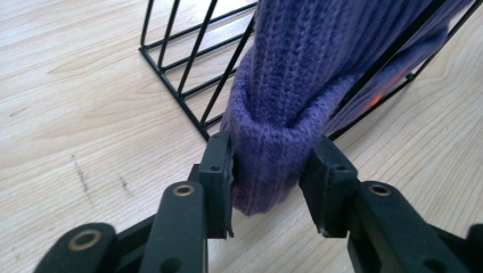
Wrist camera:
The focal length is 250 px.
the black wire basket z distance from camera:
8.4 in
